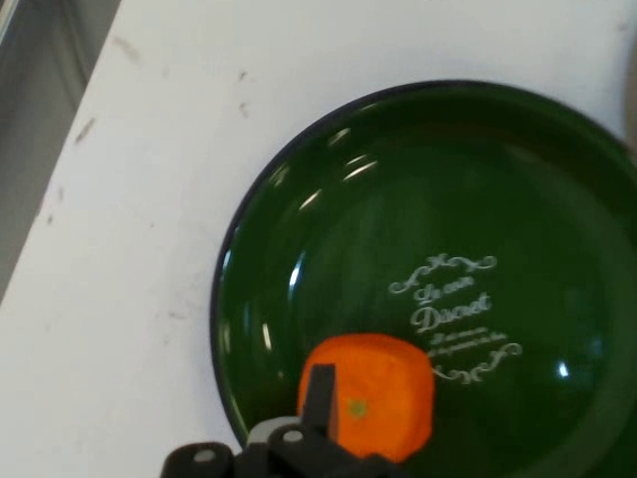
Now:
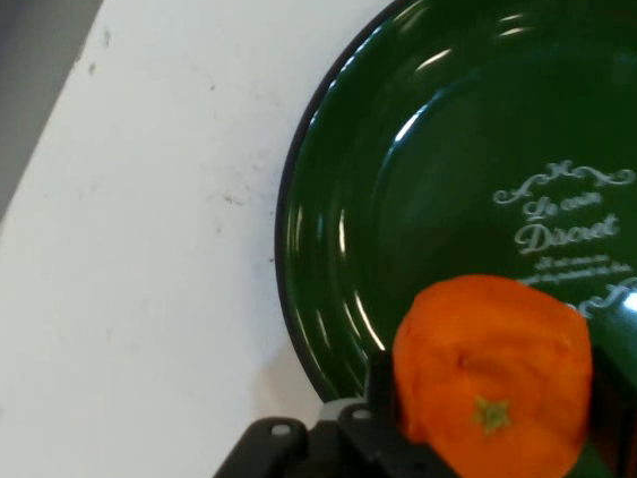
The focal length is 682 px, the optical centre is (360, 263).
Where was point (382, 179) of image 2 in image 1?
[298, 284]
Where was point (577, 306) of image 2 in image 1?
[469, 372]
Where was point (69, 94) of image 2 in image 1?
[32, 242]
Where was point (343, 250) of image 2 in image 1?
[268, 346]
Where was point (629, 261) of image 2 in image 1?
[503, 330]
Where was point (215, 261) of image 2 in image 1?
[164, 369]
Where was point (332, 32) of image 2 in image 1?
[246, 169]
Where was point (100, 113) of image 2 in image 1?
[59, 255]
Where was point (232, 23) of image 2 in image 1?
[165, 170]
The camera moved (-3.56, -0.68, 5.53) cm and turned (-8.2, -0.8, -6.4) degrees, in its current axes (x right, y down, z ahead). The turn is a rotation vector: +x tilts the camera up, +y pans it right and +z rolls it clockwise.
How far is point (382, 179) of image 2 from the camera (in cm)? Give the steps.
In image 1: (298, 284)
Lens distortion: small
Without the rotation = (298, 284) rotated by (8.2, 0.8, 6.4) degrees = (311, 180)
Disparity in x = 311 − 382 = -71 px
Pixels from centre = 311 − 360 = -49 px
Depth = (focal length × move right − pixels from centre × move ahead) / disparity = (682 × (-3.56) − (-49) × 5.53) / (-71) = (-2427.92 − (-270.97)) / (-71) = -2156.95 / (-71) = 30.4 cm
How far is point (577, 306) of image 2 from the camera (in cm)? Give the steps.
In image 1: (469, 372)
Lens distortion: small
Without the rotation = (469, 372) rotated by (8.2, 0.8, 6.4) degrees = (470, 286)
Disparity in x = 470 − 577 = -107 px
Pixels from centre = 470 − 360 = 110 px
Depth = (focal length × move right − pixels from centre × move ahead) / disparity = (682 × (-3.56) − 110 × 5.53) / (-107) = (-2427.92 − 608.3) / (-107) = -3036.22 / (-107) = 28.4 cm
